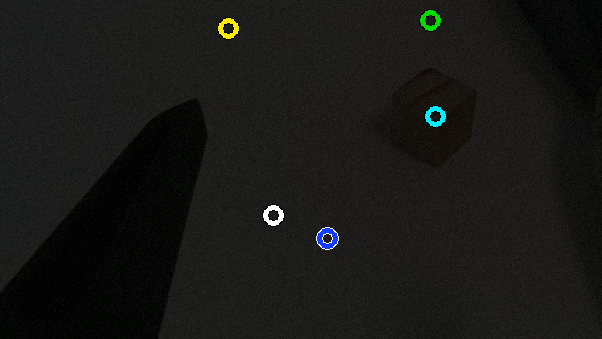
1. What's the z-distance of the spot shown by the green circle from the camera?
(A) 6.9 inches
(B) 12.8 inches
B
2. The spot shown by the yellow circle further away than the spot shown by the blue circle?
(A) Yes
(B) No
A
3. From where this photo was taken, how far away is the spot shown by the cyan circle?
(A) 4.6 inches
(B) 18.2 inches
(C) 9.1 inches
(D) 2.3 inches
C
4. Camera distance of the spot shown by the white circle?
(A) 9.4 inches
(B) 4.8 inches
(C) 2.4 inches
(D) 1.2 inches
A
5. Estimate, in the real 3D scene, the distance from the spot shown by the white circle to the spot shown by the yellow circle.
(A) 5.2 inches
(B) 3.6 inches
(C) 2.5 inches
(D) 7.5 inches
A
